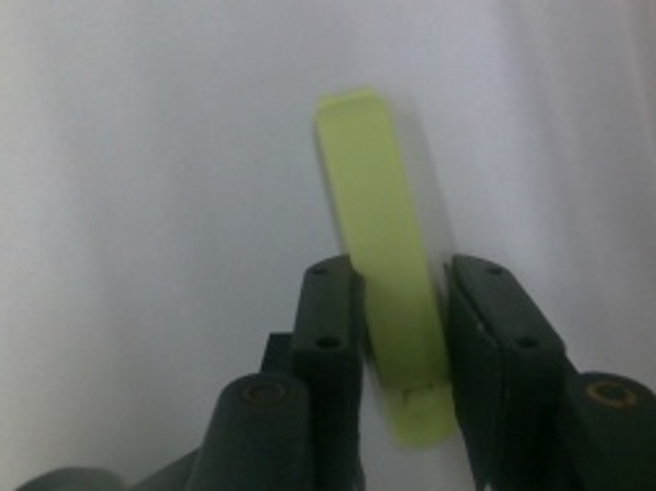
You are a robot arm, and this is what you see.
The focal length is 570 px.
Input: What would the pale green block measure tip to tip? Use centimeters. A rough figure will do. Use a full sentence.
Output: A ruler laid along the pale green block would read about 6 cm.
